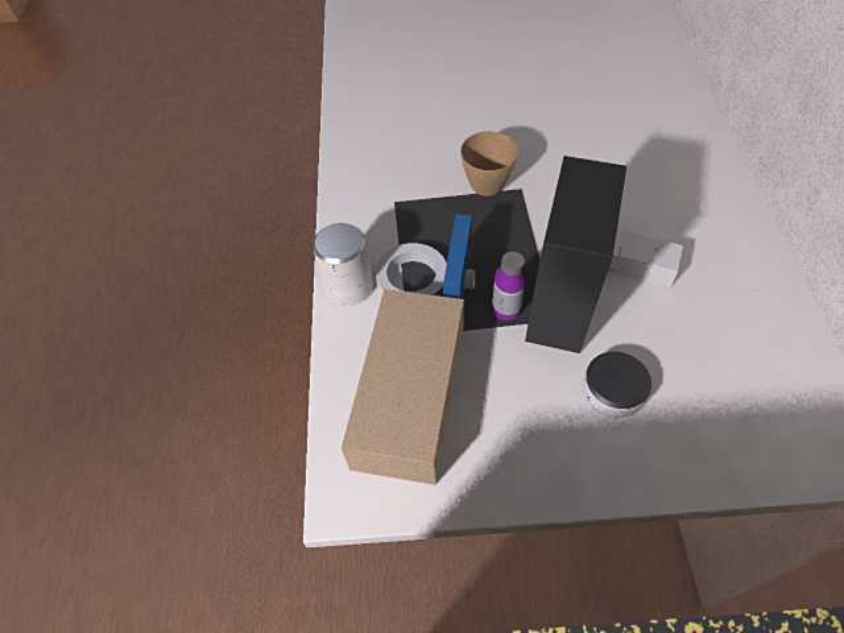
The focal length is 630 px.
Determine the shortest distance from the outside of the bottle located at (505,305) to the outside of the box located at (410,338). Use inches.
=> 2
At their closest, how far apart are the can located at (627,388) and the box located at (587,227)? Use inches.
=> 1
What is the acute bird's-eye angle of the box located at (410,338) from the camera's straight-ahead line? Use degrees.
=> 14
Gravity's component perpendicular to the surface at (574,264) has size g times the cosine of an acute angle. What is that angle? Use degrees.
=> 90
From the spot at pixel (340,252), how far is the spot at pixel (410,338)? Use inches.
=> 6
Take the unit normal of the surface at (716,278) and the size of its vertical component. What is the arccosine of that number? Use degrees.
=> 0
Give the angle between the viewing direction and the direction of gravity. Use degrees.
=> 33
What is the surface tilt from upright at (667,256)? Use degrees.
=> 90
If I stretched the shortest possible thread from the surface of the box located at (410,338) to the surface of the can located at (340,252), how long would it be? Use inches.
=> 2
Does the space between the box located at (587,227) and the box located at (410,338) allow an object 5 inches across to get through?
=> nope
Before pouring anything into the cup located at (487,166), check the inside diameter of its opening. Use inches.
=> 4
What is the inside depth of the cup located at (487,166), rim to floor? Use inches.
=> 3
